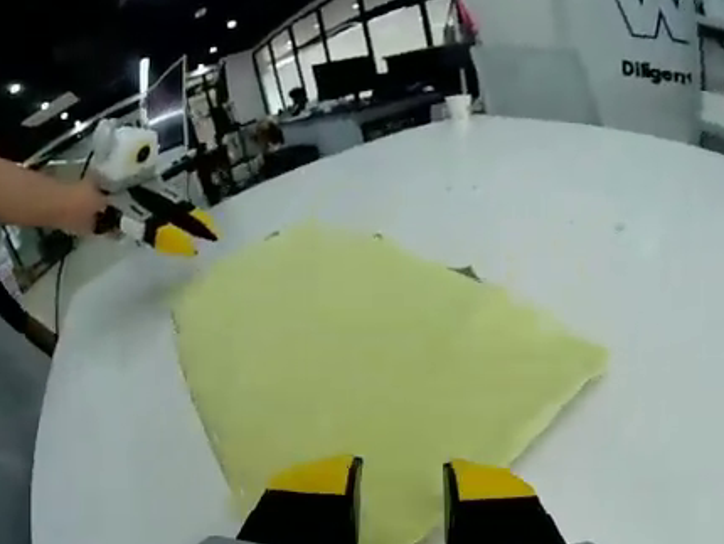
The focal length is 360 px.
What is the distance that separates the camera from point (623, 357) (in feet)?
0.543

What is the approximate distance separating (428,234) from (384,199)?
5.50 inches

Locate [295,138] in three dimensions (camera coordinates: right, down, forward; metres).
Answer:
(-0.566, -1.109, 2.802)

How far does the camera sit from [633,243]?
0.852ft

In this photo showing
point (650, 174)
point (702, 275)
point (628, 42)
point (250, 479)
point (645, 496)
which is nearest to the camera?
point (645, 496)

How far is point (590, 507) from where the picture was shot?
105 mm

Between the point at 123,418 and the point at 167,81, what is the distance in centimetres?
85.0

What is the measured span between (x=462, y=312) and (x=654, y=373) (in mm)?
135

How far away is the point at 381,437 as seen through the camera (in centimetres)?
16.7

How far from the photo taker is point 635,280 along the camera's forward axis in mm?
219

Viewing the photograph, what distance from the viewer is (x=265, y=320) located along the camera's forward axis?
0.291 metres

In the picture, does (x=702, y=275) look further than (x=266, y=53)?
No

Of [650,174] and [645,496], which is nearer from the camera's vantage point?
[645,496]

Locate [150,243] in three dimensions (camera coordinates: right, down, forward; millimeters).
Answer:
(-231, -35, 341)

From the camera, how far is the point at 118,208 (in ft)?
1.071

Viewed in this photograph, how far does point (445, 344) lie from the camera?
0.702 feet

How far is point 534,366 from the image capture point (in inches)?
7.01

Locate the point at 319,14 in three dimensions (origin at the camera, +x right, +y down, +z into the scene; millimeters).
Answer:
(-727, -3811, 4247)

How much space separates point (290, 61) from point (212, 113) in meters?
3.124

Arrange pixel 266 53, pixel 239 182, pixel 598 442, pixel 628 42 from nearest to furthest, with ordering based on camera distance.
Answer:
pixel 598 442, pixel 628 42, pixel 239 182, pixel 266 53

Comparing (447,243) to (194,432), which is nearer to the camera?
(194,432)

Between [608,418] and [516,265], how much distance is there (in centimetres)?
15.8

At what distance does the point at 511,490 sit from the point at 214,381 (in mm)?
224
